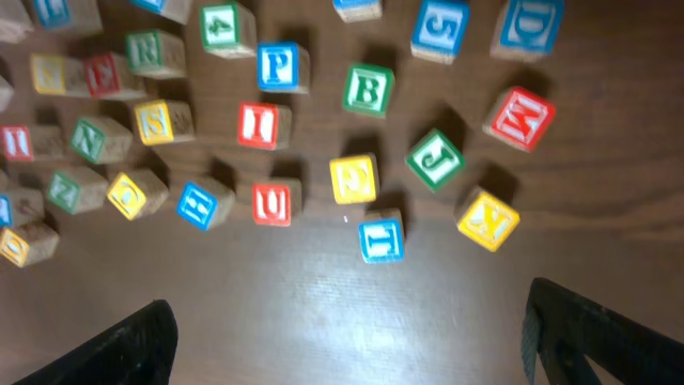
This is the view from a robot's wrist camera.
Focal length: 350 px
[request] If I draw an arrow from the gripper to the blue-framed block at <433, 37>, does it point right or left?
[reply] right
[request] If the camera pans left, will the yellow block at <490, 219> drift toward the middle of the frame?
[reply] no
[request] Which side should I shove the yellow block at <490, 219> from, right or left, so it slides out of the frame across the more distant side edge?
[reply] right
